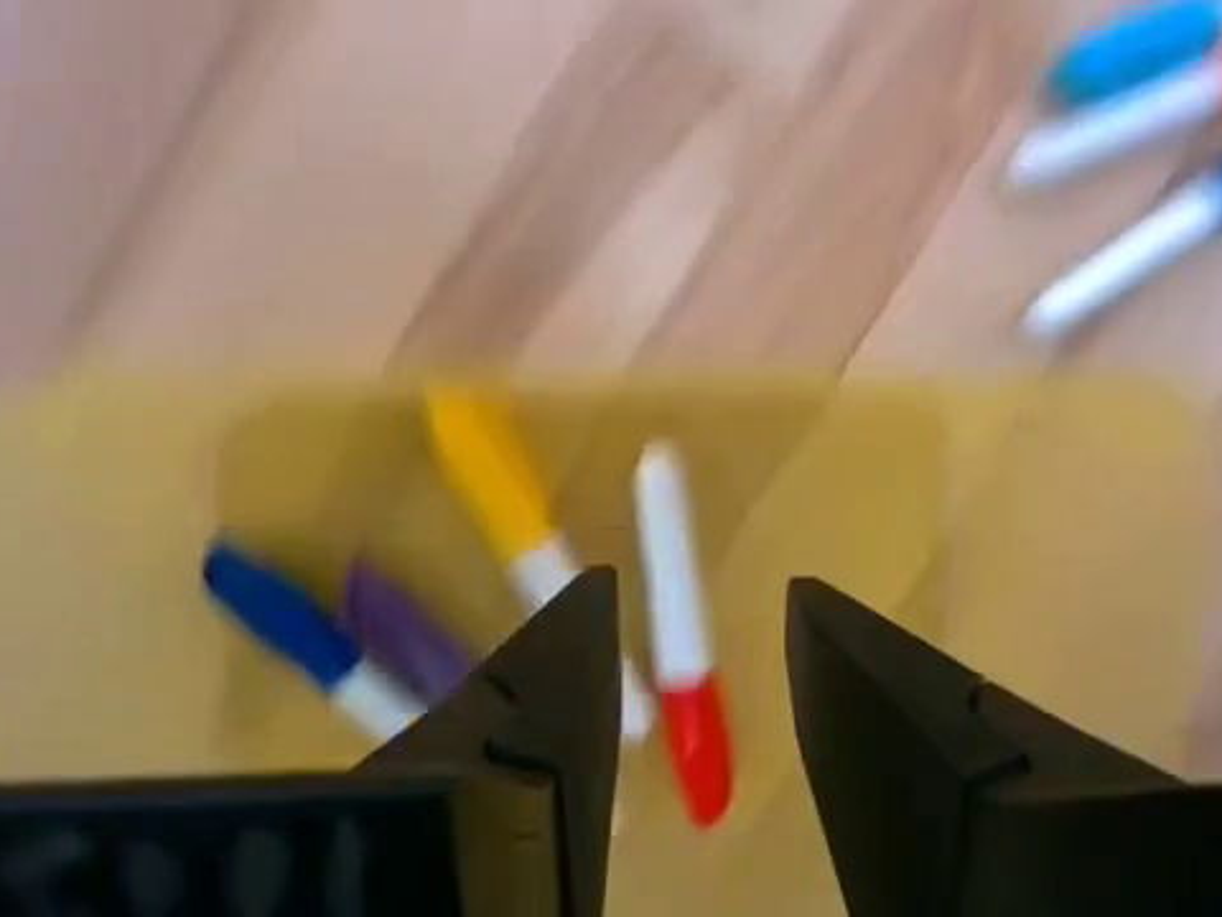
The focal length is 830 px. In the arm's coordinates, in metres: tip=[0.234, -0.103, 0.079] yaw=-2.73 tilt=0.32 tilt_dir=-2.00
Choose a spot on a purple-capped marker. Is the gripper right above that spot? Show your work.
Purple-capped marker: at (413, 648)
Spot straight below the gripper: (604, 505)
Error right in the image ≈ -0.042 m
Error up in the image ≈ -0.030 m
Image right, in the arm's axes = (cos(yaw), sin(yaw)) = (cos(-2.73), sin(-2.73)) = (-0.916, -0.400)
Image up, in the arm's axes = (-sin(yaw), cos(yaw)) = (0.400, -0.916)
Move = error right × image right + error up × image up = -0.042 × (-0.916, -0.400) + (-0.030) × (0.400, -0.916) = (0.026, 0.044) m
Goal = tip + move = (0.234, -0.103) + (0.026, 0.044) = (0.260, -0.059) m
Length of the move = √(0.026² + 0.044²) = 0.051 m
Lined up (within 0.02 m)? 0.051 ≥ 0.02, so no
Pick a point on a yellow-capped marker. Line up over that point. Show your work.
Yellow-capped marker: at (487, 467)
Spot straight below the gripper: (604, 505)
Error right in the image ≈ -0.026 m
Error up in the image ≈ 0.011 m
Image right, in the arm's axes = (cos(yaw), sin(yaw)) = (cos(-2.73), sin(-2.73)) = (-0.916, -0.400)
Image up, in the arm's axes = (-sin(yaw), cos(yaw)) = (0.400, -0.916)
Move = error right × image right + error up × image up = -0.026 × (-0.916, -0.400) + 0.011 × (0.400, -0.916) = (0.028, 0.000) m
Goal = tip + move = (0.234, -0.103) + (0.028, 0.000) = (0.262, -0.103) m
Length of the move = √(0.028² + 0.000²) = 0.028 m
Lined up before moving (within 0.02 m)? 0.028 ≥ 0.02, so no
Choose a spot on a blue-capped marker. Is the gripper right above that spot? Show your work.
Blue-capped marker: at (271, 607)
Spot straight below the gripper: (604, 505)
Error right in the image ≈ -0.069 m
Error up in the image ≈ -0.017 m
Image right, in the arm's axes = (cos(yaw), sin(yaw)) = (cos(-2.73), sin(-2.73)) = (-0.916, -0.400)
Image up, in the arm's axes = (-sin(yaw), cos(yaw)) = (0.400, -0.916)
Move = error right × image right + error up × image up = -0.069 × (-0.916, -0.400) + (-0.017) × (0.400, -0.916) = (0.056, 0.043) m
Goal = tip + move = (0.234, -0.103) + (0.056, 0.043) = (0.290, -0.060) m
Length of the move = √(0.056² + 0.043²) = 0.071 m
Lined up (within 0.02 m)? 0.071 ≥ 0.02, so no
